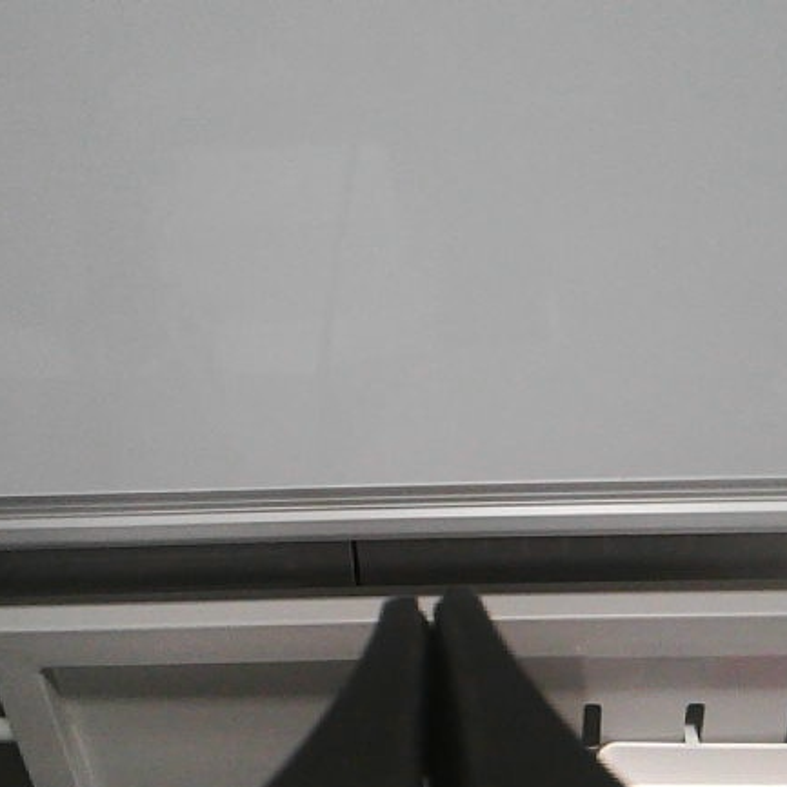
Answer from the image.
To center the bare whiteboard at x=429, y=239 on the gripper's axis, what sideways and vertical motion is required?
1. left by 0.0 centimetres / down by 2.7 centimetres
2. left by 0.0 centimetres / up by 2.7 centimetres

2

